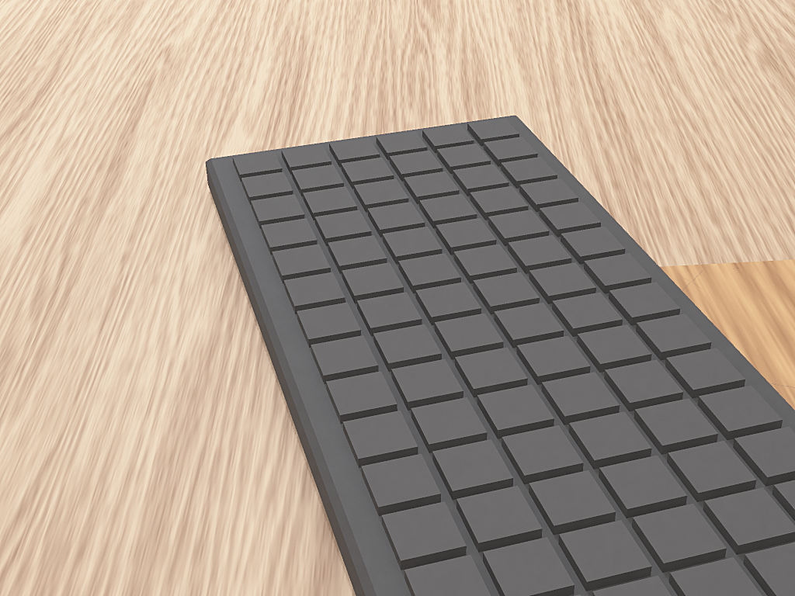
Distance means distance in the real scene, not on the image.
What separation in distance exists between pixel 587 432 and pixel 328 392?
0.239ft

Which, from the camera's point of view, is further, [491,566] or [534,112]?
[534,112]

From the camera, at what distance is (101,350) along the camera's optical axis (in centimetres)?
38.2

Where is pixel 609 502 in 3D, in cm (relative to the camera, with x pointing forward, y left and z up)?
(29.2, -5.1, -5.0)

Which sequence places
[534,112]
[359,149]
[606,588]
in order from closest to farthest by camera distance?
1. [606,588]
2. [359,149]
3. [534,112]

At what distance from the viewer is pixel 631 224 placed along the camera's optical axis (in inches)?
17.48

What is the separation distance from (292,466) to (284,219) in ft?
0.37

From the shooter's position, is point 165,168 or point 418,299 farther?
point 165,168

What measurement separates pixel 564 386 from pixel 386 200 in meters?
0.12

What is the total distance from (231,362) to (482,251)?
8.9 cm

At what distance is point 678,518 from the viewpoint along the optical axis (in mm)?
287

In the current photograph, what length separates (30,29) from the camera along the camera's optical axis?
2.086 ft

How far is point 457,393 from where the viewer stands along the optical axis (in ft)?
1.09

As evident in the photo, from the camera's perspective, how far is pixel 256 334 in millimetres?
388

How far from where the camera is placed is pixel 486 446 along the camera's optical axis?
31.1 cm

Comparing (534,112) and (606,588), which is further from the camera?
(534,112)

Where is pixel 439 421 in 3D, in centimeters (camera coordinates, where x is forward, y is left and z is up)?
(32.0, -1.1, -3.3)

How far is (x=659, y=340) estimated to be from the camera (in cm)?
35.0

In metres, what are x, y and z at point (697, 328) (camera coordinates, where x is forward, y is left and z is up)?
(0.355, -0.088, -0.009)

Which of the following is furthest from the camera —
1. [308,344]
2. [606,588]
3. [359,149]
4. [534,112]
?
[534,112]

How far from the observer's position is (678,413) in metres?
0.32

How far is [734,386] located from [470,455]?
0.264ft
